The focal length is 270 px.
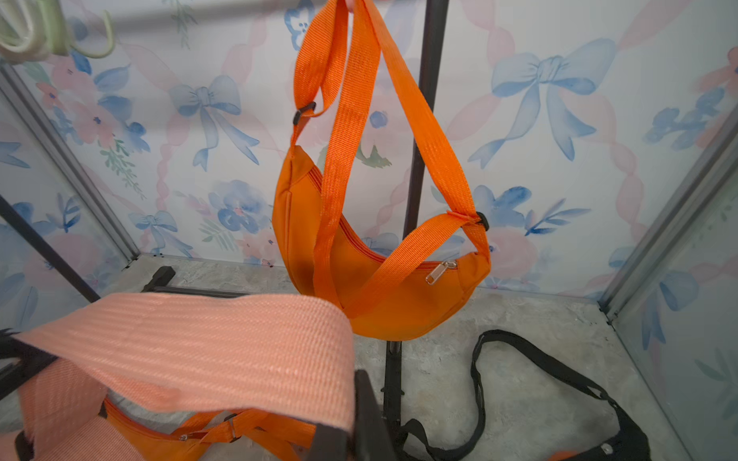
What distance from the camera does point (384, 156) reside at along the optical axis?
49.7 centimetres

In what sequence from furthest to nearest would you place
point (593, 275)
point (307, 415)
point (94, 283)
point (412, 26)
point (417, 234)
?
point (94, 283), point (593, 275), point (412, 26), point (417, 234), point (307, 415)

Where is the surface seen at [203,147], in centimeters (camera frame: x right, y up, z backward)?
(-34.4, 16.1, -53.9)

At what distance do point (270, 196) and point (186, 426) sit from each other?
0.40m

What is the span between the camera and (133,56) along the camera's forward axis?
18.03 inches

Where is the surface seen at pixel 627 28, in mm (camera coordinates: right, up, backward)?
(325, 238, -356)

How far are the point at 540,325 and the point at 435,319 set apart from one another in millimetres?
364

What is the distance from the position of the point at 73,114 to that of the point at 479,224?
80.8 centimetres

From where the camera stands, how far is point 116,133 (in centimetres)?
54.5

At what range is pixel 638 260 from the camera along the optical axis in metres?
0.51

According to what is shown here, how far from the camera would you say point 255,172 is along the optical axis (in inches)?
21.85

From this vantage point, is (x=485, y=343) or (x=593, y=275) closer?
(x=485, y=343)

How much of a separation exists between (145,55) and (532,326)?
855mm

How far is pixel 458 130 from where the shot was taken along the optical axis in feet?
1.49

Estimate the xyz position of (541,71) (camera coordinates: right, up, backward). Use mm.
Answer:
(244, 210, -393)

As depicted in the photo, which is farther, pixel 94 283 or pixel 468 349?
pixel 94 283

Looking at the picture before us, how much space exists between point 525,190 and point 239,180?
0.57m

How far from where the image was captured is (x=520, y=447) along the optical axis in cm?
38.9

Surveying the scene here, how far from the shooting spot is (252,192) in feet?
1.91

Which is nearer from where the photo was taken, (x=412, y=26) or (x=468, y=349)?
(x=412, y=26)

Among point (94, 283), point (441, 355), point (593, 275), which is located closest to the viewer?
point (441, 355)

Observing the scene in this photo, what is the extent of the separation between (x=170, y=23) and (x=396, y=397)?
675mm

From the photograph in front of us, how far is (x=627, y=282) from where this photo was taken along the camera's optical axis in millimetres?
531
